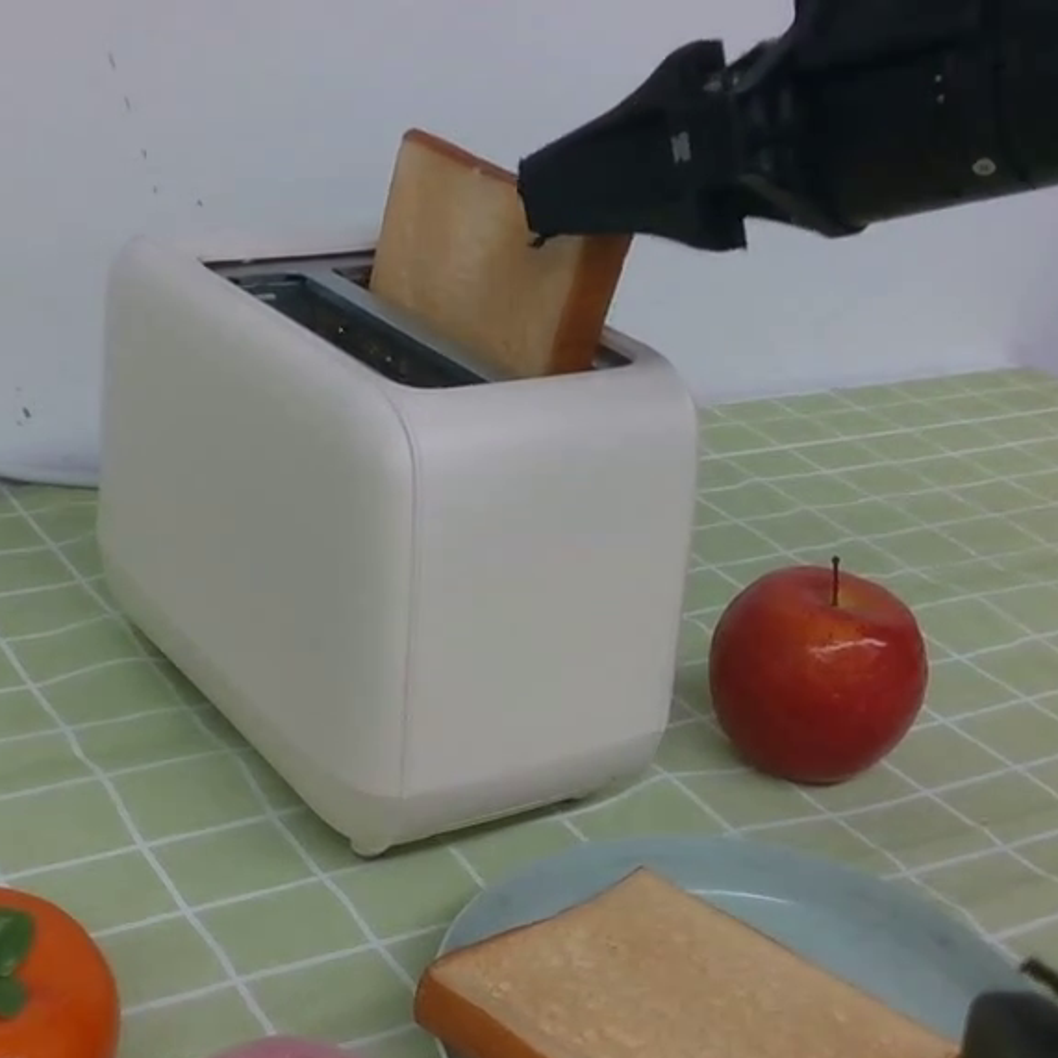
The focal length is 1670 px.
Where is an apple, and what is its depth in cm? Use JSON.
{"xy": [821, 669], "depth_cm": 60.1}
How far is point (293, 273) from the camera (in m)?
0.61
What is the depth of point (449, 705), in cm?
52.6
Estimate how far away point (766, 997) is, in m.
0.48
